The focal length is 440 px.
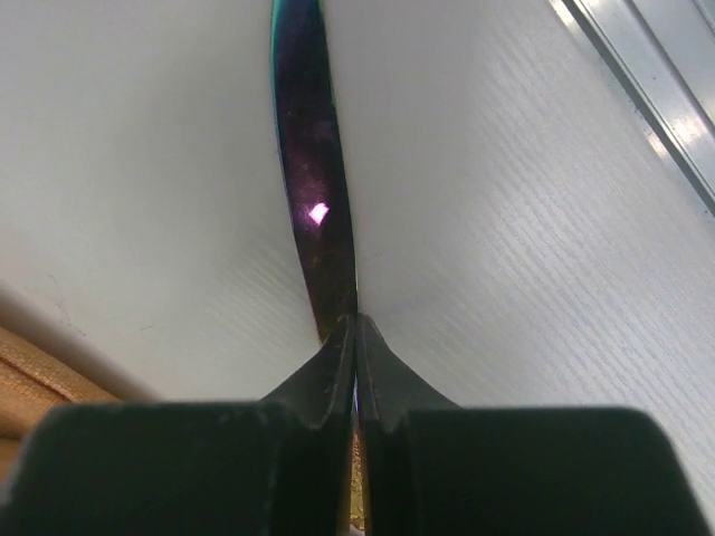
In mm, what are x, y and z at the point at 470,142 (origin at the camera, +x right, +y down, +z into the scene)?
(31, -37, 122)

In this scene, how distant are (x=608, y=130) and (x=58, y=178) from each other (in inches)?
6.69

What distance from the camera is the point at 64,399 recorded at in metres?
0.168

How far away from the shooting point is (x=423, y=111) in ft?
0.392

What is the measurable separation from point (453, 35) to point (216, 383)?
152mm

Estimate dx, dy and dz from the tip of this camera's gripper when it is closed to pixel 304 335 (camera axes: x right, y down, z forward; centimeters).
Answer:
(-1.9, 0.5, 1.2)

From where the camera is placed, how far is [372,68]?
116mm

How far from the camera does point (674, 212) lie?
0.123 m

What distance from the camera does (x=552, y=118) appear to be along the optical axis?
0.116 m

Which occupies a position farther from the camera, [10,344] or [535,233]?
[10,344]

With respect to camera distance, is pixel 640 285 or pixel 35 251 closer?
pixel 640 285

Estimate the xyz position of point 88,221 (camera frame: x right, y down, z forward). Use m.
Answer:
(-0.094, -0.018, 0.151)

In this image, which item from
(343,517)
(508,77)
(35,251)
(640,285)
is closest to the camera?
(343,517)

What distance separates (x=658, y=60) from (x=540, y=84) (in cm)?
2.8

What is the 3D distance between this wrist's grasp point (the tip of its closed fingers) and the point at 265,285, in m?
0.035

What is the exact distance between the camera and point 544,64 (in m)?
0.110

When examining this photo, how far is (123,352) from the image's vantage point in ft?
0.587

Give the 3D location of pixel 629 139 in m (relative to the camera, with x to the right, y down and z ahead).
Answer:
(0.072, -0.036, 0.116)

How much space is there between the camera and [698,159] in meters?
0.116

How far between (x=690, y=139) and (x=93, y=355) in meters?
0.222

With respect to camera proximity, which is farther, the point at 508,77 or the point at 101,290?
the point at 101,290

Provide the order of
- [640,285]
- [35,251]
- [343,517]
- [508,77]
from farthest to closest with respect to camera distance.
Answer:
[35,251] > [640,285] > [508,77] > [343,517]

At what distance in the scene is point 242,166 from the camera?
0.134 m

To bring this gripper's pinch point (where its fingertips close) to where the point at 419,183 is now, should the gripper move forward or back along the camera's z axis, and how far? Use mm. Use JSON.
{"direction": "back", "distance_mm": 20}

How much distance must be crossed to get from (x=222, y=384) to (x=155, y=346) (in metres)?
0.031

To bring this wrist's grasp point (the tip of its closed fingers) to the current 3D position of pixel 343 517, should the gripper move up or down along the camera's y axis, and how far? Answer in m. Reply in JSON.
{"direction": "down", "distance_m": 0.025}

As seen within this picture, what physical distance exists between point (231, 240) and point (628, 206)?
0.123 meters
